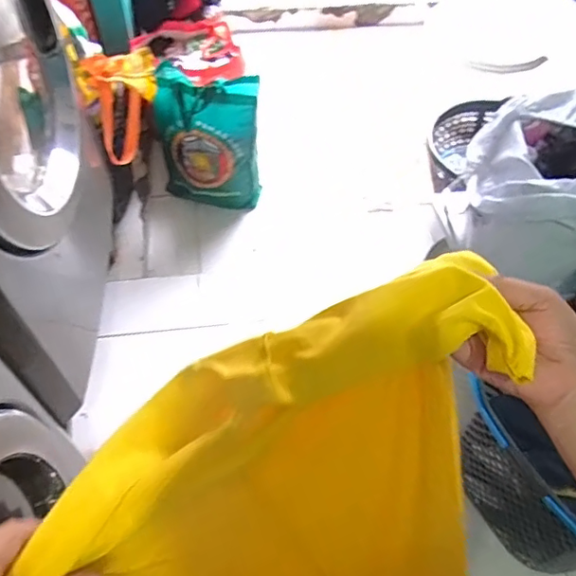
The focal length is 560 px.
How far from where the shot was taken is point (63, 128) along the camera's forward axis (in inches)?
43.20

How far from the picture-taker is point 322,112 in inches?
83.25

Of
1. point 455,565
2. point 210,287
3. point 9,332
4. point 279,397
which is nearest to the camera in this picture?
point 279,397

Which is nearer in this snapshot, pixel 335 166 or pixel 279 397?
pixel 279 397

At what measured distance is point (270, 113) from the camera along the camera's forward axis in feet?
7.048

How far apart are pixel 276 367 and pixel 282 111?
1901mm

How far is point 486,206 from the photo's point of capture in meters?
1.194

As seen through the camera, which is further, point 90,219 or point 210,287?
point 210,287

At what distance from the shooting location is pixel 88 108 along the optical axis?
1295 millimetres

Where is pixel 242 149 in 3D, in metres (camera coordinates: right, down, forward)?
(-0.141, -0.427, 1.717)

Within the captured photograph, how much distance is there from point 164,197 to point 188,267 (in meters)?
0.340

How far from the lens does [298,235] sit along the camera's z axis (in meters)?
1.873

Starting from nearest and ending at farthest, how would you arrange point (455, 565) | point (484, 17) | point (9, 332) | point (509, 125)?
point (455, 565) < point (9, 332) < point (509, 125) < point (484, 17)

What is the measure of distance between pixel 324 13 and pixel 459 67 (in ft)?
2.583

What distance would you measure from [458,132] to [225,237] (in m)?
0.855

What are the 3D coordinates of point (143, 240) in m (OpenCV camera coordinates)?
(-0.473, -0.157, 1.825)

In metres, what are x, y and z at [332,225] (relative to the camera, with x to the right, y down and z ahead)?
(0.150, -0.211, 1.898)

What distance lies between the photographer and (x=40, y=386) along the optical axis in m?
0.959

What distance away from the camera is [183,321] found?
5.355 ft

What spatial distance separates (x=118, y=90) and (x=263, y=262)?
661 millimetres

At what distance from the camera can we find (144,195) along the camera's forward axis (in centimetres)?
194.6

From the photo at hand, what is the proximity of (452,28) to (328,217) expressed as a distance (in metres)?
0.815

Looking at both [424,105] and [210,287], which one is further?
[424,105]
